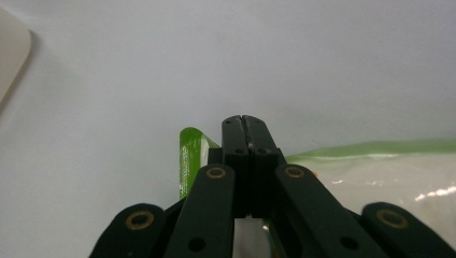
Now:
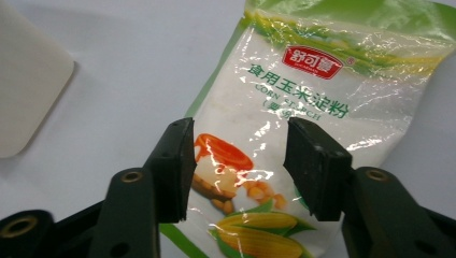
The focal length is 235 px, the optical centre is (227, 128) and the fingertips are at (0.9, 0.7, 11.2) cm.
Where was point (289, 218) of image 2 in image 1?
out of view
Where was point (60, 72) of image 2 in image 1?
[11, 45]
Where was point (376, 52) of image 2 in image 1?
out of view
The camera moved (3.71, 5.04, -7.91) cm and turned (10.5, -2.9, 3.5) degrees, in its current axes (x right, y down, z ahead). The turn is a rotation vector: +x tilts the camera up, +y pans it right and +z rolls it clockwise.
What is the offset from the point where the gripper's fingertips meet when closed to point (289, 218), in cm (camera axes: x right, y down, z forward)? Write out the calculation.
Same point in image 1: out of view, so can't triangulate
Depth by eye ≈ 13.0 cm
Right of the camera = (x - centre x) · depth / focal length = (289 - 227) · 13.0 / 235 = 3.4 cm
Down from the camera = (y - centre y) · depth / focal length = (218 - 128) · 13.0 / 235 = 5.0 cm
Offset = (right, down, depth) - fingertips = (3.4, 5.0, 13.0) - (0.9, 0.7, 11.2) = (2.5, 4.3, 1.8) cm
Between the fingers? no
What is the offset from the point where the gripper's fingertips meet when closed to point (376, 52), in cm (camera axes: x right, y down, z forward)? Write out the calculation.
Same point in image 1: out of view, so can't triangulate
Depth by eye ≈ 16.5 cm
Right of the camera ≈ 10.6 cm
Down from the camera ≈ -5.5 cm
Offset = (right, down, depth) - fingertips = (10.6, -5.5, 16.5) - (0.9, 0.7, 11.2) = (9.7, -6.2, 5.3) cm
Between the fingers? no
